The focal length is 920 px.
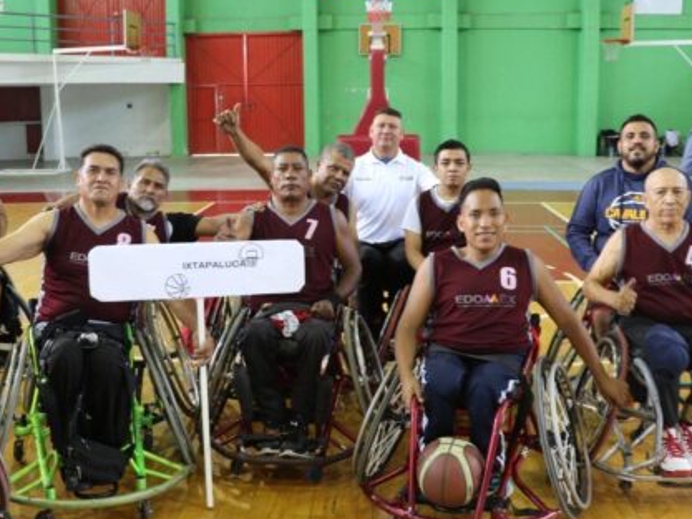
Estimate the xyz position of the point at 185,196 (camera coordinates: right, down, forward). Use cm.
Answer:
(-219, -86, 1246)

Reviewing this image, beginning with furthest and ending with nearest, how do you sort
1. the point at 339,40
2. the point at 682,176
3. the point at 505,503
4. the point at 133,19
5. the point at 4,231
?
the point at 339,40 > the point at 133,19 > the point at 4,231 > the point at 682,176 > the point at 505,503

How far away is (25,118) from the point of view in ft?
64.4

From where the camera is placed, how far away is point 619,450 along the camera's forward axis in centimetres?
365

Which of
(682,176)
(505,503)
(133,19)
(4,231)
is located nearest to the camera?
(505,503)

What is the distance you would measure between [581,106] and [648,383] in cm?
1566

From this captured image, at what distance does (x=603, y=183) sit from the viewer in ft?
13.9

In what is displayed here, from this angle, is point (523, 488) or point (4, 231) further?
point (4, 231)

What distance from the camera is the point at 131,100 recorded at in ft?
63.3

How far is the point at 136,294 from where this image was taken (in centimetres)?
314

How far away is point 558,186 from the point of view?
13.5 meters

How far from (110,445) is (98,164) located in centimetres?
103

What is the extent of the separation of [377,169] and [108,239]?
1821 millimetres

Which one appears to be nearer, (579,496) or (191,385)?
(579,496)

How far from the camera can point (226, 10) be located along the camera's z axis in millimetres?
18775

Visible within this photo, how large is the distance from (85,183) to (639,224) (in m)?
2.15

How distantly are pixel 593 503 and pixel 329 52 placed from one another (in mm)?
16081

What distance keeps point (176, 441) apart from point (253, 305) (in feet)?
2.11

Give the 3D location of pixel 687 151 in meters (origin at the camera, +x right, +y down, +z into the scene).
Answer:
(1.98, -0.63, 5.46)

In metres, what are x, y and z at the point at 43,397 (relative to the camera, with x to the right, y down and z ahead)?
(-1.06, 0.48, 3.18)

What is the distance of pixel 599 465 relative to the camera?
3.53 m

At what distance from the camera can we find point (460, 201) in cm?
346

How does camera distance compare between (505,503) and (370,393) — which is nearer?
(505,503)
